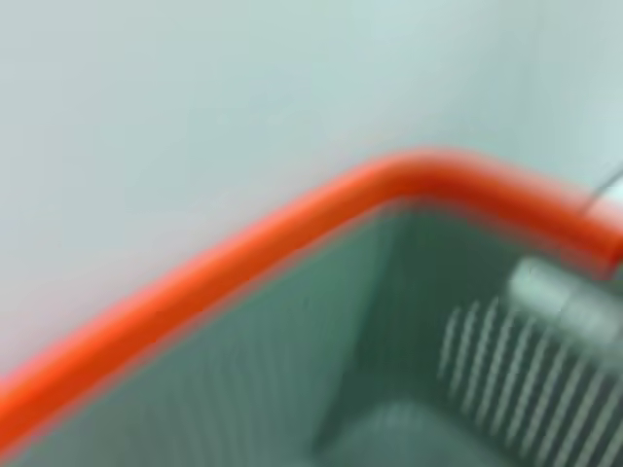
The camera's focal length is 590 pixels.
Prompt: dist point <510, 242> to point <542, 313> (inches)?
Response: about 1.7 in

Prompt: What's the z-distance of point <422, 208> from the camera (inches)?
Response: about 11.9 in

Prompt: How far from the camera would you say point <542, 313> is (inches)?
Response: about 11.7 in

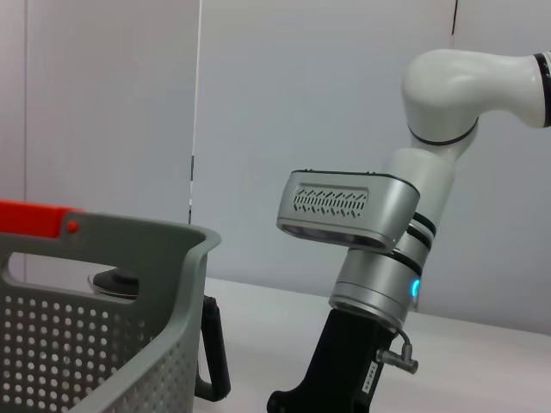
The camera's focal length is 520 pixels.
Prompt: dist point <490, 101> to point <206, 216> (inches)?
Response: about 21.3 in

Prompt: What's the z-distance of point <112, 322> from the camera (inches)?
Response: about 15.0 in

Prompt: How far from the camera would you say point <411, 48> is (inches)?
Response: about 30.2 in

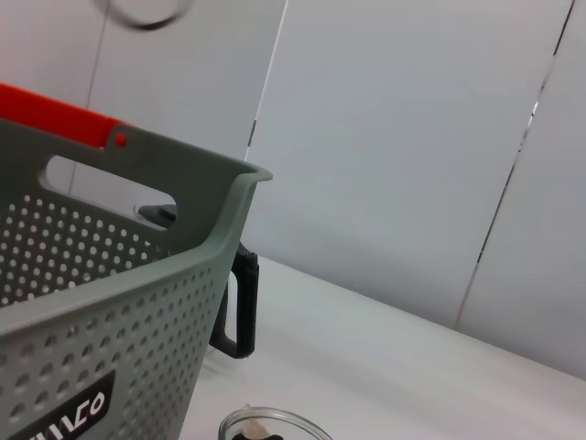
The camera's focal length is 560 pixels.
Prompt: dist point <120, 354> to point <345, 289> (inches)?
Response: about 24.6 in

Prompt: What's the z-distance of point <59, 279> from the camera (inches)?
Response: about 16.1 in

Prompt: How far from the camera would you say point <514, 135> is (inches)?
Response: about 30.0 in

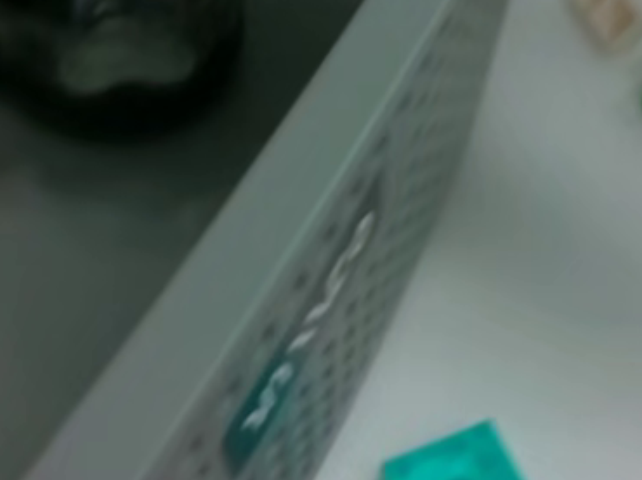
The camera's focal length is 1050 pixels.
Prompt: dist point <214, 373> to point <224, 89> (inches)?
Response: about 8.2 in

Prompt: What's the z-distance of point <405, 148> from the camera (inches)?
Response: about 7.6 in

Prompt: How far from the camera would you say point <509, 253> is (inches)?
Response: about 11.9 in

